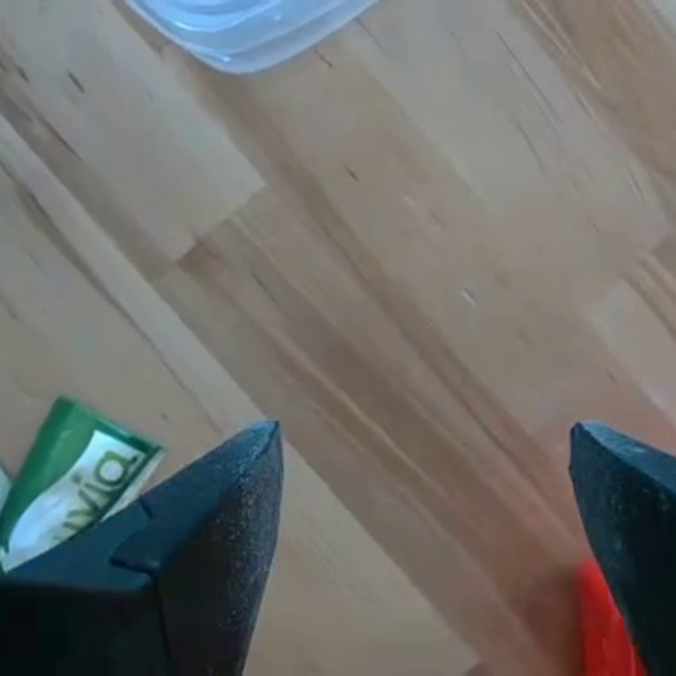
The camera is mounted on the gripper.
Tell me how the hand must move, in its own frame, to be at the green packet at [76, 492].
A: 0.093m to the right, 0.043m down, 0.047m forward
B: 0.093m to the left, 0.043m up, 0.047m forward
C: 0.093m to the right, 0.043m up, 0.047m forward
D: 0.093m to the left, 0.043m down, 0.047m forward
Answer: D
